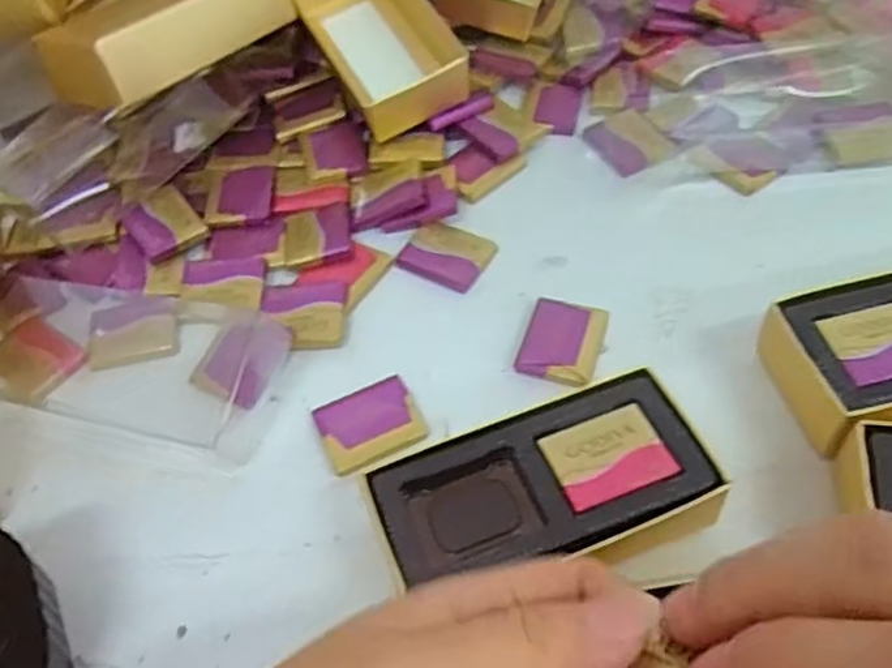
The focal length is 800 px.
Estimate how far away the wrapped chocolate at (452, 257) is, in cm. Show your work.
Endpoints: (410, 239), (484, 270)
True size ≈ 3.8 cm
Size in pixels = √((484 - 410)² + (270 - 239)²) = 80 px
Depth = focal length × true size / size in pixels = 800 × 3.8 / 80 = 38.0 cm
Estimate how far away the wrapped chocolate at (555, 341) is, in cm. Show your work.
Endpoints: (570, 303), (551, 380)
True size ≈ 3.4 cm
Size in pixels = √((570 - 551)² + (380 - 303)²) = 79 px
Depth = focal length × true size / size in pixels = 800 × 3.4 / 79 = 34.4 cm
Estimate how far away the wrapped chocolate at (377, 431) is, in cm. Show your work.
Endpoints: (323, 446), (416, 403)
True size ≈ 4.1 cm
Size in pixels = √((416 - 323)² + (446 - 403)²) = 102 px
Depth = focal length × true size / size in pixels = 800 × 4.1 / 102 = 32.2 cm
